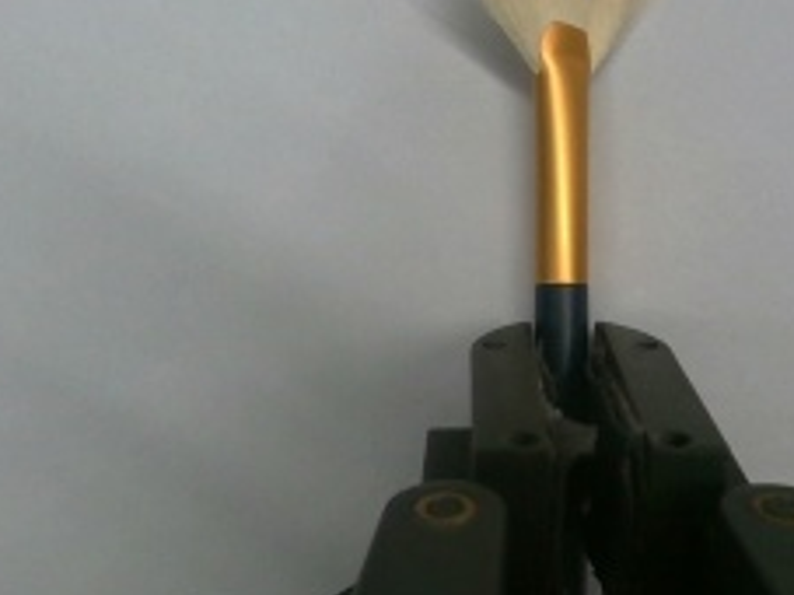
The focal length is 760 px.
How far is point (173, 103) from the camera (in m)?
0.114
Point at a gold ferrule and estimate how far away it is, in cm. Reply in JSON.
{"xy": [561, 78], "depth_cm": 9.0}
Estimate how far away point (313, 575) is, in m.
0.114
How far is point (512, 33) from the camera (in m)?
0.093
